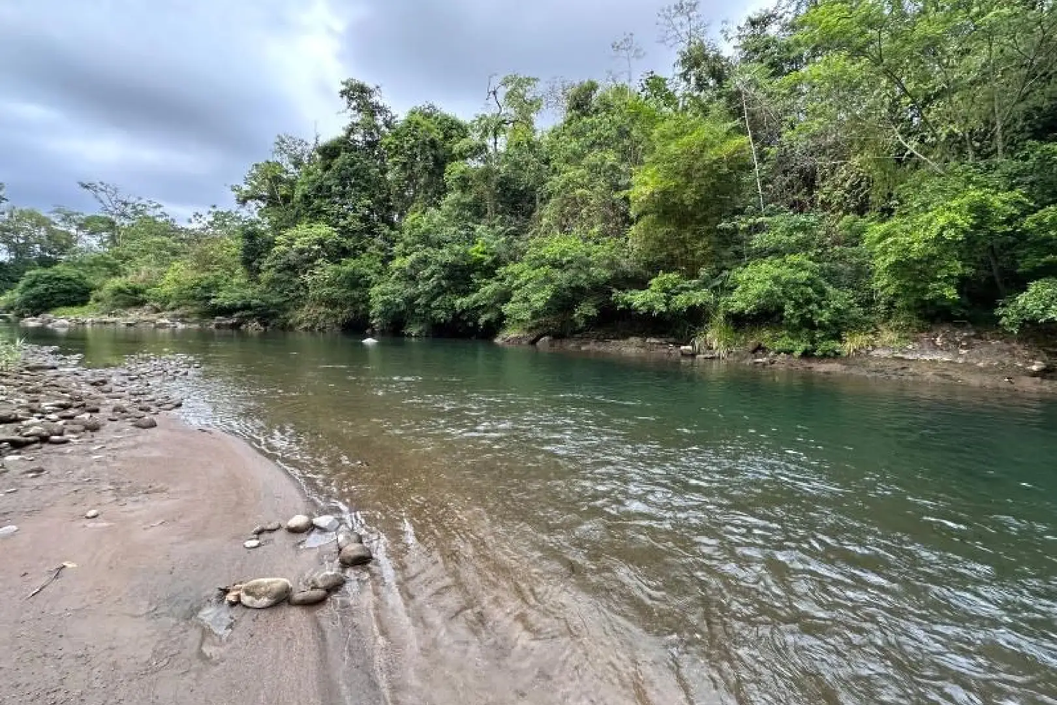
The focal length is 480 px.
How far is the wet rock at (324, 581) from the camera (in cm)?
328.9
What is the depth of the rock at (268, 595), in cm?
309.6
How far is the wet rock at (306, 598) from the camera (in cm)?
309.4
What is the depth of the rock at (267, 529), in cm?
414.8
